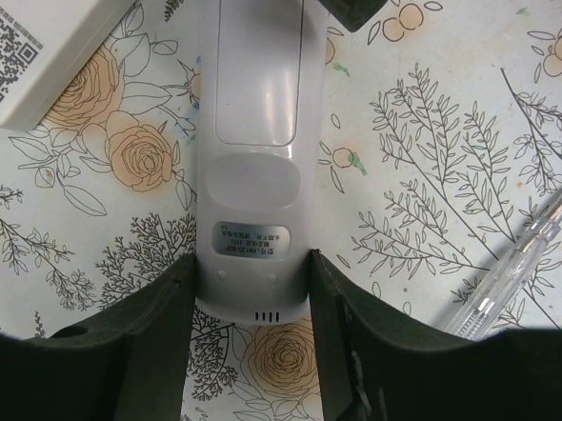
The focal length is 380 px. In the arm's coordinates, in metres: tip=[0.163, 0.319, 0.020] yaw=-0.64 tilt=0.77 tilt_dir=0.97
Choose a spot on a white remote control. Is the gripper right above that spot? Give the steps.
White remote control: pixel (264, 31)
Going straight down, the gripper lands at: (254, 262)
Error right in the picture ~ 0.004 m
Error up in the picture ~ 0.082 m
Picture right, in the arm's axes = (cos(yaw), sin(yaw)) = (cos(-0.64), sin(-0.64)) = (0.802, -0.597)
Picture up, in the arm's axes = (-sin(yaw), cos(yaw)) = (0.597, 0.802)
Move = error right * picture right + error up * picture up = 0.004 * (0.802, -0.597) + 0.082 * (0.597, 0.802) = (0.052, 0.063) m
New position = tip + move = (0.163, 0.319) + (0.052, 0.063) = (0.215, 0.382) m
Length of the move = sqrt(0.052**2 + 0.063**2) = 0.082 m
Lined up (within 0.02 m)? 0.082 >= 0.02, so no
